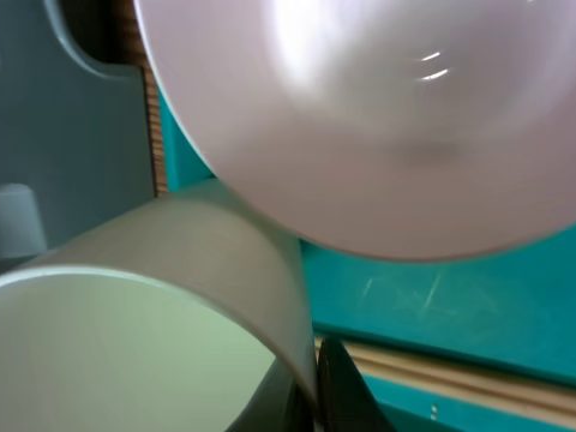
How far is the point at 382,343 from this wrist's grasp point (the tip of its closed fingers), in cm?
7.9

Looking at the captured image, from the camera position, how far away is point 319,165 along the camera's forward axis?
10.9 cm

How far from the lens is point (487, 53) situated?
0.343ft

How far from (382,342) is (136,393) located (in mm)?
96

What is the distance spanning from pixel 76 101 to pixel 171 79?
0.069 m

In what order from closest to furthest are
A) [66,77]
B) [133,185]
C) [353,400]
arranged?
[353,400], [66,77], [133,185]

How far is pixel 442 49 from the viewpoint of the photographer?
0.109 meters

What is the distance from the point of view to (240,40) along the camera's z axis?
112 mm

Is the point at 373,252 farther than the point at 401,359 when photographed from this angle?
No

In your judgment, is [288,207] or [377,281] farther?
[377,281]

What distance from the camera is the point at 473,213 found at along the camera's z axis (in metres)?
0.086

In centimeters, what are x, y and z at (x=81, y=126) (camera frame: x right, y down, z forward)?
(-7.8, -3.4, 15.1)

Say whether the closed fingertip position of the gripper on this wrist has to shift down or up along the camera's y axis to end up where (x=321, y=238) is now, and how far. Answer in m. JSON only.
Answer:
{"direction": "up", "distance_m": 0.029}

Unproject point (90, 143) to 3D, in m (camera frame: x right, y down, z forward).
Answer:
(-0.076, -0.028, 0.156)

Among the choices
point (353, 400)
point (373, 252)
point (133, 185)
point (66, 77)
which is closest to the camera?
point (353, 400)

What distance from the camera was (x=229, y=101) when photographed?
108 mm

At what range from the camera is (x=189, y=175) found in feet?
0.526

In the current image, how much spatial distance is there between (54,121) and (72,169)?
1.9cm

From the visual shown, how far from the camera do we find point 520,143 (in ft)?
0.307

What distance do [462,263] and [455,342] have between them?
0.114 ft

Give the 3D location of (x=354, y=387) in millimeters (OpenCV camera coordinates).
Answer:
(12, 30, 67)

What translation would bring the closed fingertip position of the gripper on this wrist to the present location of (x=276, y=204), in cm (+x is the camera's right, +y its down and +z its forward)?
(-0.8, -3.7, 0.2)

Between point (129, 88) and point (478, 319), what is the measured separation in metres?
0.164

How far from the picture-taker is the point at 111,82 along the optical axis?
15.6 centimetres

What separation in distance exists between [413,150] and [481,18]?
0.131ft

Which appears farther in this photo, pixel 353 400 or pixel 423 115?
pixel 423 115

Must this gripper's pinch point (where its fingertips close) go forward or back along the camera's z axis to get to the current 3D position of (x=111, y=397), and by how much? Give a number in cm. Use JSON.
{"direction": "forward", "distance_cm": 1.9}
